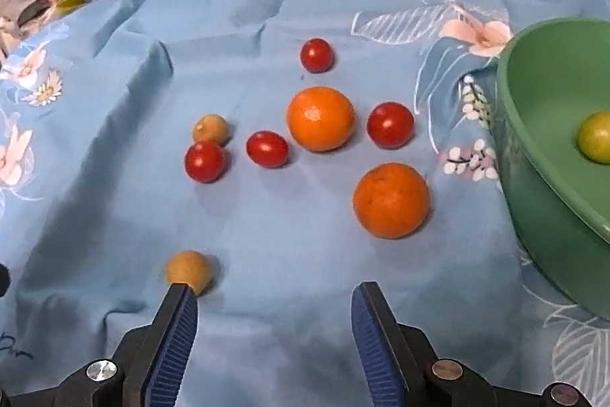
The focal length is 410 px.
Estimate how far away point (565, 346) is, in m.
0.155
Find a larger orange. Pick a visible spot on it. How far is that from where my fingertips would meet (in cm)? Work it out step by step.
Where the fingertips would meet: pixel (281, 299), depth ≈ 12.9 cm
Larger orange: pixel (322, 118), depth ≈ 25.9 cm
Ahead = object depth − fingertip depth = 25.9 − 12.9 = 13.0 cm
Right of the fingertips ≈ 2.7 cm
Down from the fingertips ≈ -8.0 cm
Straight-line distance = √(ahead² + right² + down²) = √(13.0² + 2.7² + (-8.0)²) = 15.5 cm
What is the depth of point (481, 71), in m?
0.257
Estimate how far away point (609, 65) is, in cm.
21.1
